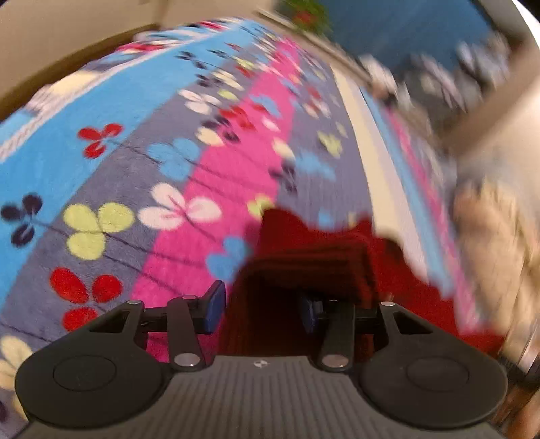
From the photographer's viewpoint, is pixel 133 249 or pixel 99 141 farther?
pixel 99 141

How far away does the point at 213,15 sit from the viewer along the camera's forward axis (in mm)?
1303

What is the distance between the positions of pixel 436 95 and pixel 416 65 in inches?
15.20

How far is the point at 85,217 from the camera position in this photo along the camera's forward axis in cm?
18.3

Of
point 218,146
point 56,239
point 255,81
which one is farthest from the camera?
point 255,81

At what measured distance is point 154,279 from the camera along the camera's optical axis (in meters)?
0.19

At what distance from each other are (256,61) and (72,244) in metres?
0.68

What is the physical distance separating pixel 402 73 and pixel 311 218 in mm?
2427

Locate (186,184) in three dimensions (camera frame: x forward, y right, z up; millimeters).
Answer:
(264, -84, 45)

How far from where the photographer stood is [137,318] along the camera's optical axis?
7.8 cm

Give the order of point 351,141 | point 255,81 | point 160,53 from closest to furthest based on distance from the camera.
point 160,53
point 255,81
point 351,141

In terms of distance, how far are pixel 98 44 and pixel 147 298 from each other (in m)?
1.66

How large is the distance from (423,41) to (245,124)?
8.365 ft

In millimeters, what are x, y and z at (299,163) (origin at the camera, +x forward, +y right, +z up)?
(405, 60, 103)

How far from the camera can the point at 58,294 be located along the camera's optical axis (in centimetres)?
14.0

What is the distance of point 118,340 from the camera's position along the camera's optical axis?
2.42 inches

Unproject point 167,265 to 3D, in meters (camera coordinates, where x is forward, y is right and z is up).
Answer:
(0.205, -0.083, -0.035)

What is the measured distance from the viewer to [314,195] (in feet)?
1.24

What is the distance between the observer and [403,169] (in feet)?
2.48

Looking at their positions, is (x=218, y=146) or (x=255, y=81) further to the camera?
(x=255, y=81)

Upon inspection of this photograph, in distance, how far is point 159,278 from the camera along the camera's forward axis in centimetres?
19.5

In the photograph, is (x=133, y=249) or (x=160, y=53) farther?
(x=160, y=53)

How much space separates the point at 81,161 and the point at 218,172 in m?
0.16
